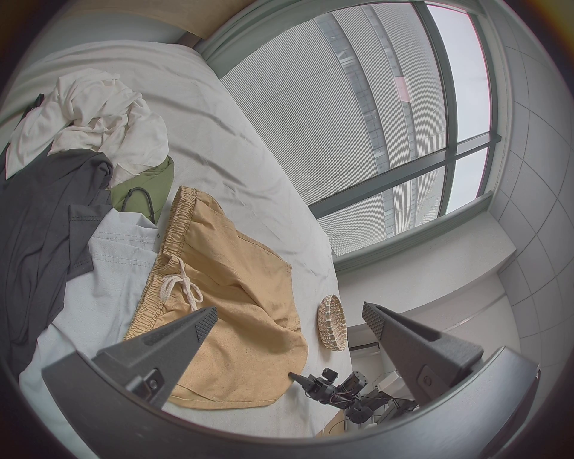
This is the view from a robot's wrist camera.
Of point (296, 336) and point (323, 177), which is a longer way from the camera?
A. point (296, 336) B. point (323, 177)
Answer:
B. point (323, 177)
How far does point (424, 205) lie from the point of view of this shot?
A. 268.7cm B. 146.6cm
Answer:
B. 146.6cm
Which is closer: point (406, 232), point (262, 304)?
A. point (262, 304) B. point (406, 232)
Answer:
A. point (262, 304)
